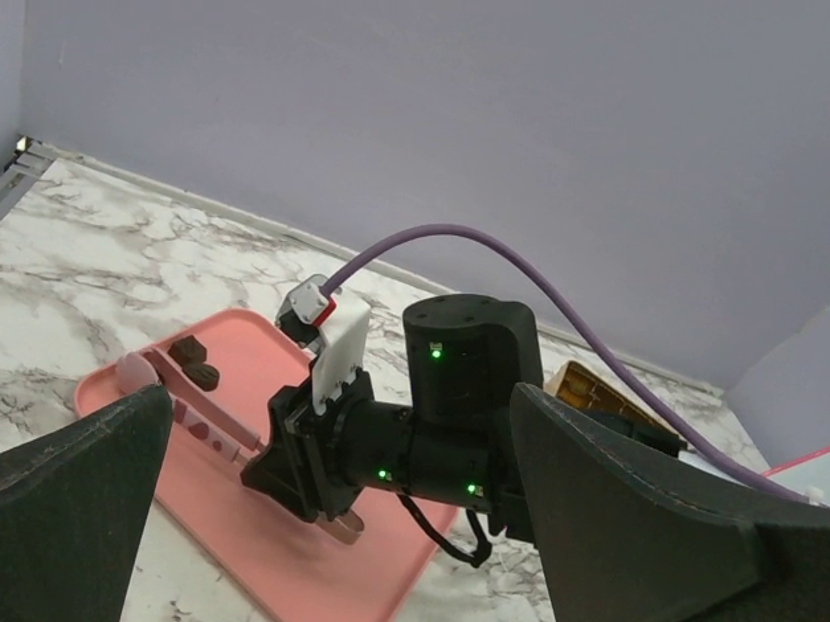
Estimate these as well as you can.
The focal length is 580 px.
Query: Please estimate how far the pink tray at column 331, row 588 lies ahead of the gripper tips along its pointing axis. [m] Tell me briefly.
Result: 0.045 m from the fingertips.
Query: Is the pink tray leftward or rightward of the gripper? Tell me briefly.
Result: My answer: left.
